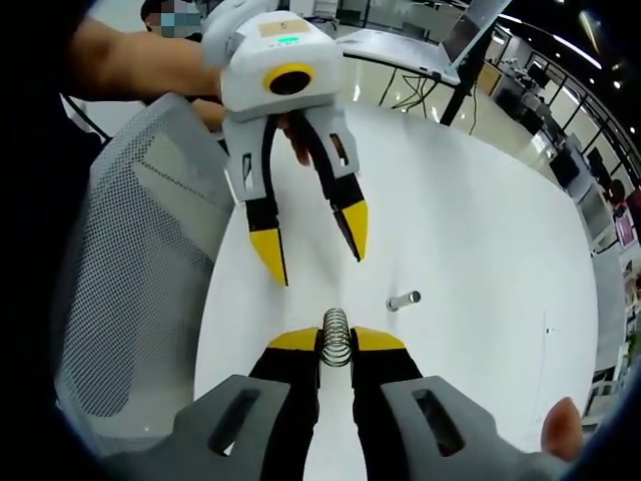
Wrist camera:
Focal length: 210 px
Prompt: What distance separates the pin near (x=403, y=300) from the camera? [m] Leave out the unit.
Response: 0.189

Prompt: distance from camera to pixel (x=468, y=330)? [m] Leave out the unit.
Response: 0.216

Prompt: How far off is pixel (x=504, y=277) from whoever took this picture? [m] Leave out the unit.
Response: 0.253

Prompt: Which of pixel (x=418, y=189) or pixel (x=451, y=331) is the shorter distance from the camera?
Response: pixel (x=451, y=331)

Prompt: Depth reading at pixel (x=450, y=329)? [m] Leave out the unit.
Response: 0.216

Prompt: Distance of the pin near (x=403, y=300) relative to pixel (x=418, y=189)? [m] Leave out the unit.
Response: 0.189

